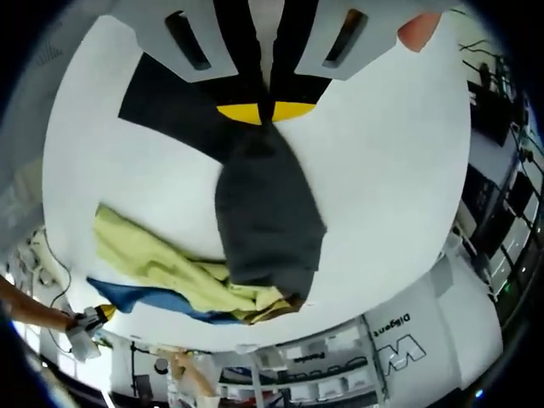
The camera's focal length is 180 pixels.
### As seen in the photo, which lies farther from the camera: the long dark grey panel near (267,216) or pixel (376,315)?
pixel (376,315)

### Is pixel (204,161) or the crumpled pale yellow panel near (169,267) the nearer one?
pixel (204,161)

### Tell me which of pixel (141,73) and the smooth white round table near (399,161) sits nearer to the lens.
pixel (141,73)

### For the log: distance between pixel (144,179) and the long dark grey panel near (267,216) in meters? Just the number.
0.121

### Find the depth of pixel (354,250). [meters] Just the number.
0.260

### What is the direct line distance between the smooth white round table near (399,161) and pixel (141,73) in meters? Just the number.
0.256

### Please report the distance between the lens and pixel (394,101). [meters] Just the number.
0.120

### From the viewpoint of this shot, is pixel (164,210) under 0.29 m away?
Yes.

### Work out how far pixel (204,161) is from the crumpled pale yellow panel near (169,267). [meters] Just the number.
0.147

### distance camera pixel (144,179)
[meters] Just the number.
0.136

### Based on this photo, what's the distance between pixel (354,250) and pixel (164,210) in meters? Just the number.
0.270

